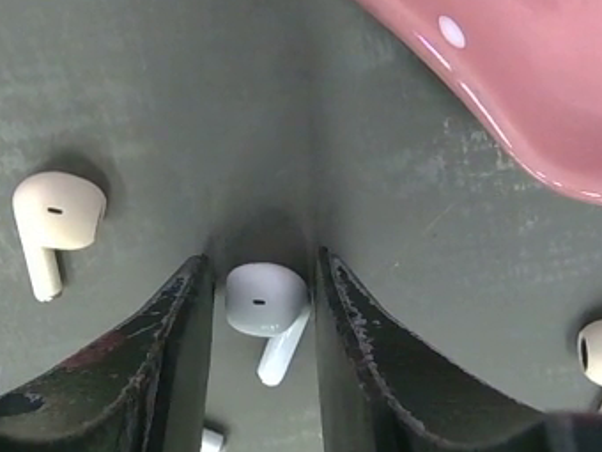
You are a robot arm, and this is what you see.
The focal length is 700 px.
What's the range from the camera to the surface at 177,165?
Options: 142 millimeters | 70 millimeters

142 millimeters

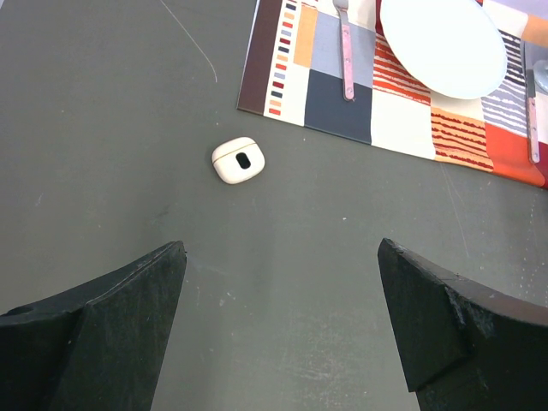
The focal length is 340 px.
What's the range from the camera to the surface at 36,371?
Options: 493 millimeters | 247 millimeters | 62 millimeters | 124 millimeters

62 millimeters

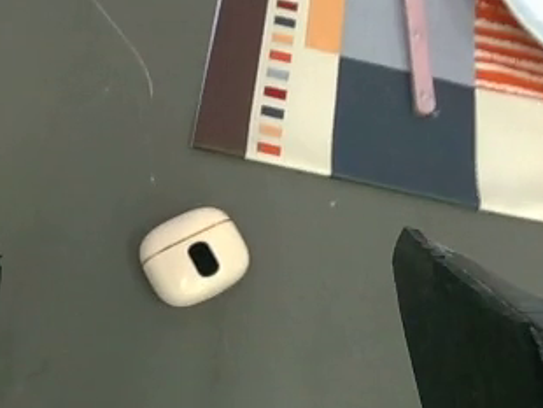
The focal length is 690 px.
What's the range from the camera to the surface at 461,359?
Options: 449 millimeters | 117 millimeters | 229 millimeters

117 millimeters

